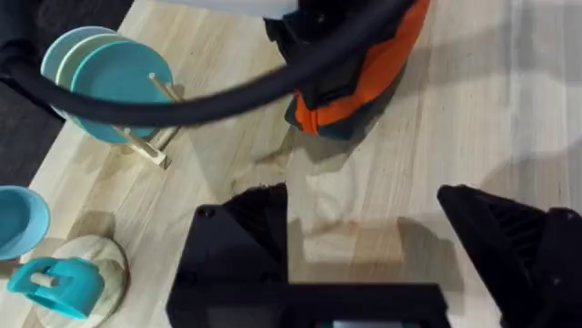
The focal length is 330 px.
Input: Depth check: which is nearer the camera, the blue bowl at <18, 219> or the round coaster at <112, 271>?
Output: the blue bowl
